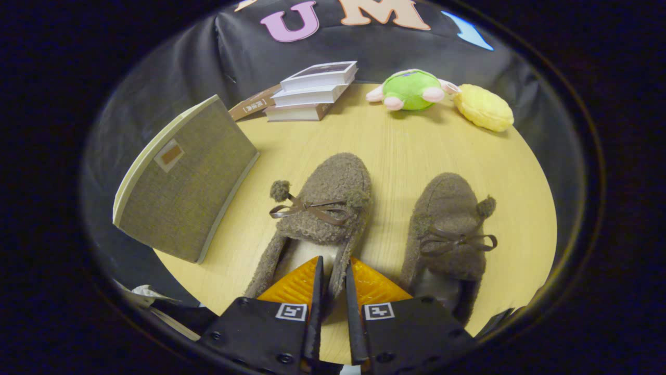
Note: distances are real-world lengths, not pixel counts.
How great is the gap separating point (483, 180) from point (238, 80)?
1157mm

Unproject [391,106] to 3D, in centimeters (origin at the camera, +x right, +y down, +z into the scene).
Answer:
(11.2, -20.7, 29.6)

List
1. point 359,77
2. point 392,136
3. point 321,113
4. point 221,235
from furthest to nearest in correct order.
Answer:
point 359,77
point 321,113
point 392,136
point 221,235

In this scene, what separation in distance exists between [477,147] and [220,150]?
18.88 inches

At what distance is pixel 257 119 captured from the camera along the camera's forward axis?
16.92 inches

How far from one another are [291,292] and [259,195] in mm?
218

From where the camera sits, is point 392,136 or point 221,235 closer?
point 221,235

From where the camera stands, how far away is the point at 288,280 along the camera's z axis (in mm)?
97

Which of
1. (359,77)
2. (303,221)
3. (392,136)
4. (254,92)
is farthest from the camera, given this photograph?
(254,92)

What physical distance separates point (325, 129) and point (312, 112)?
0.204ft

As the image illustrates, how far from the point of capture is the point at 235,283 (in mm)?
178

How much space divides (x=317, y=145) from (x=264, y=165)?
112mm

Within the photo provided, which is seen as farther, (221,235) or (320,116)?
(320,116)

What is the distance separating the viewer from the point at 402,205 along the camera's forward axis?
214 mm

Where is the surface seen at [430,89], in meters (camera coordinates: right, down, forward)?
(0.184, -0.237, 0.237)

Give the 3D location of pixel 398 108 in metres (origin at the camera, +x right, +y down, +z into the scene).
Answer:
(0.127, -0.204, 0.297)

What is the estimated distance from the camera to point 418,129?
0.295 metres

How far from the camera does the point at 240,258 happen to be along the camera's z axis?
7.94 inches

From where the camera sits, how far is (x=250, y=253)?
205mm

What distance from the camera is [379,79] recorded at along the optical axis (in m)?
0.540

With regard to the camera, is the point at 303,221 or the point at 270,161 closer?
the point at 303,221

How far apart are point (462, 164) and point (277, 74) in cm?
91.4

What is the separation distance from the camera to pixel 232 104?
72.9cm
